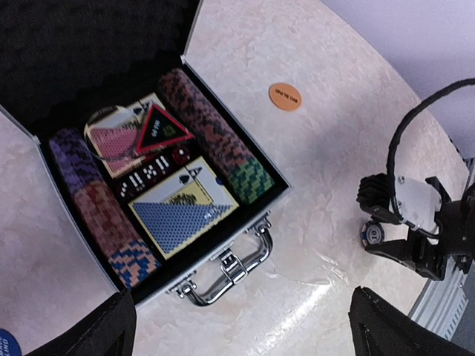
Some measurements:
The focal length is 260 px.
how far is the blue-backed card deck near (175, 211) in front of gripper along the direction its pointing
14.3 centimeters.
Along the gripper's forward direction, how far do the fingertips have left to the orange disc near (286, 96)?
30.8 centimeters.
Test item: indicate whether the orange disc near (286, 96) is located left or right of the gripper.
Right.
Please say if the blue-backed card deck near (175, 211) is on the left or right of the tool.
Left.
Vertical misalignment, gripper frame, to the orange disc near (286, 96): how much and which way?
Up 3.4 centimeters.
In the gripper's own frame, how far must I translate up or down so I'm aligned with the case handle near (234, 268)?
Down 10.3 centimeters.
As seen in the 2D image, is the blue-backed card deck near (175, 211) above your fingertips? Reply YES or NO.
YES.
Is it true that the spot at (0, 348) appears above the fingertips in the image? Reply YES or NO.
NO.
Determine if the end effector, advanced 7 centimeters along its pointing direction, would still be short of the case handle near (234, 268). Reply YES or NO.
YES.
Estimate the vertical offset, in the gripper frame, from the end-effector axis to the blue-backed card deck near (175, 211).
Down 4.9 centimeters.
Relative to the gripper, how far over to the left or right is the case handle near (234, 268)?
Left 0.4 centimeters.
